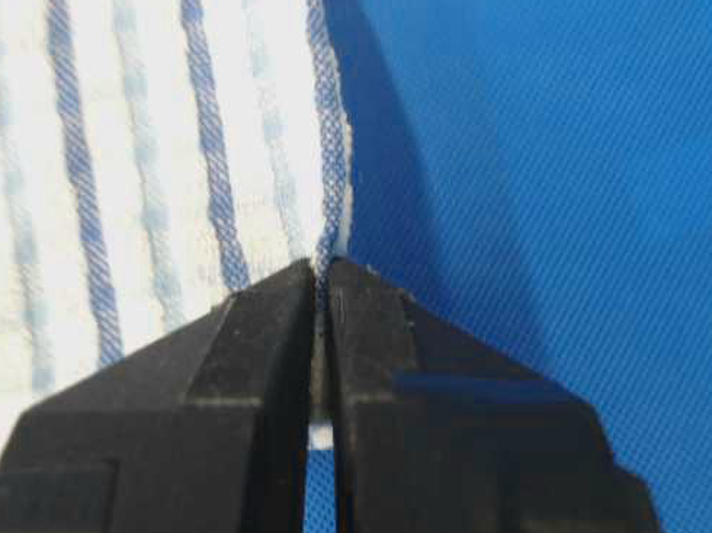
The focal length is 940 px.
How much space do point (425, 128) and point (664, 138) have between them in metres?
0.05

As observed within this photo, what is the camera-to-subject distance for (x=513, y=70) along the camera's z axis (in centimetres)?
18.6

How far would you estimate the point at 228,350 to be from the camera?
10.5 cm

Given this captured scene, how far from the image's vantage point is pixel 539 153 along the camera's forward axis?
7.25 inches

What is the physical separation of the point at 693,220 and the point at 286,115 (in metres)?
0.08

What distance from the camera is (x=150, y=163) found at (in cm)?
18.1

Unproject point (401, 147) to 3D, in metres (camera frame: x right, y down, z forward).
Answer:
(0.009, -0.023, 0.185)

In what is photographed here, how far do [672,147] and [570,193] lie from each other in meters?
0.02

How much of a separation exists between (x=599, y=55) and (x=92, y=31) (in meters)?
0.10

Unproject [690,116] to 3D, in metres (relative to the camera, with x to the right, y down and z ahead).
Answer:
(0.064, -0.029, 0.184)

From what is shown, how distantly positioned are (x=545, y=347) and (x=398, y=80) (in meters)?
0.06

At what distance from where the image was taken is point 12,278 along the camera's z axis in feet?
0.59

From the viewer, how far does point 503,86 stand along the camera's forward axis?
18.6 cm

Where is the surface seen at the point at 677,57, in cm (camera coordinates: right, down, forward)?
(6.3, -4.1, 18.5)

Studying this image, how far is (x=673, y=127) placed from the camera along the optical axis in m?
0.18

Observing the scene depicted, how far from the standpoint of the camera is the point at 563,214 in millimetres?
182

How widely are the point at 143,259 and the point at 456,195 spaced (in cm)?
6.2

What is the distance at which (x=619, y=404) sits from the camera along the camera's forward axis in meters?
0.18
